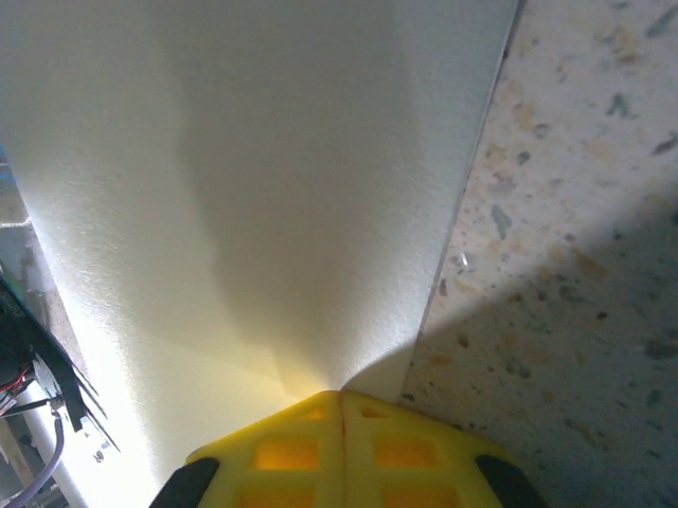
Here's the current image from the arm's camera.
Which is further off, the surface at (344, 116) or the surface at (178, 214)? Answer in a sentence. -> Out of the surface at (344, 116) and the surface at (178, 214), the one further from the camera is the surface at (178, 214).
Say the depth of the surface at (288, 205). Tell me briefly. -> The depth of the surface at (288, 205) is 0.079 m.
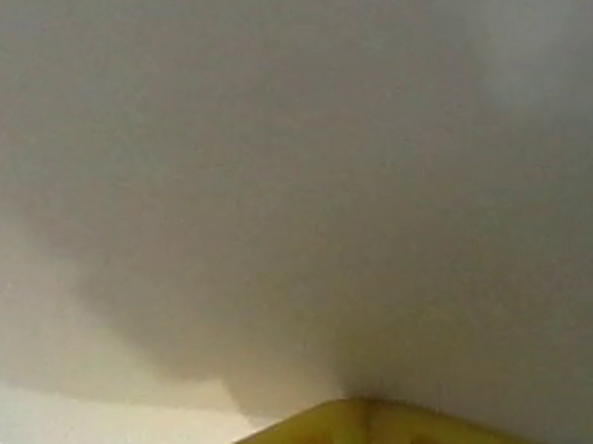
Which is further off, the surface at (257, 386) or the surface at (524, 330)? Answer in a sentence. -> Out of the surface at (257, 386) and the surface at (524, 330), the one further from the camera is the surface at (257, 386).
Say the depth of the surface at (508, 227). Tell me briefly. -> The depth of the surface at (508, 227) is 0.071 m.
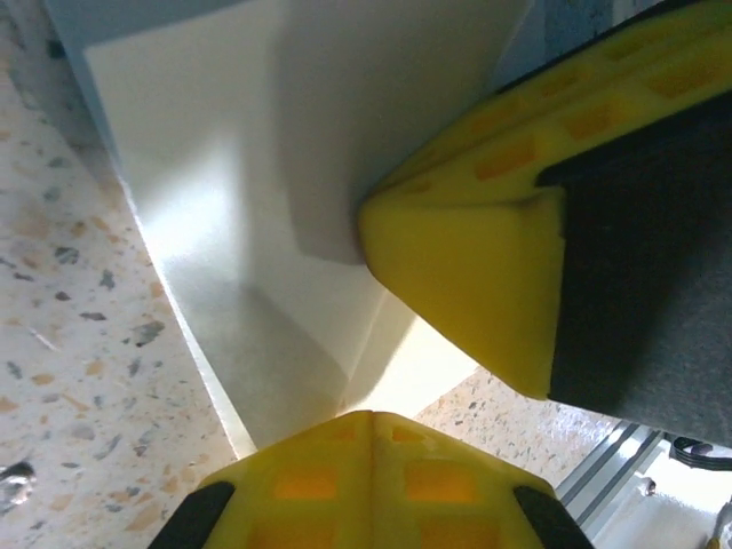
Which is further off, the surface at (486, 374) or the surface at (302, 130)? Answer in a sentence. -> Out of the surface at (486, 374) and the surface at (302, 130), the one further from the camera is the surface at (486, 374).
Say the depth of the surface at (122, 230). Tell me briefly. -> The depth of the surface at (122, 230) is 0.060 m.
